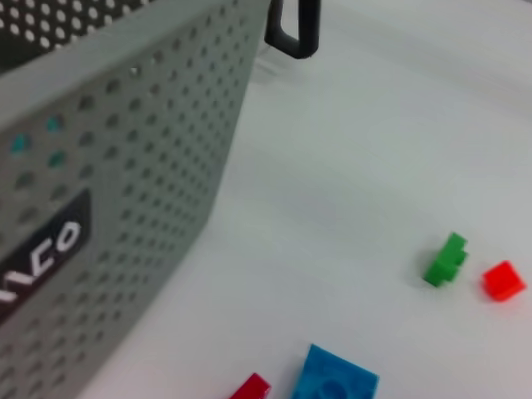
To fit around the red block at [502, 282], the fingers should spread 2 centimetres.
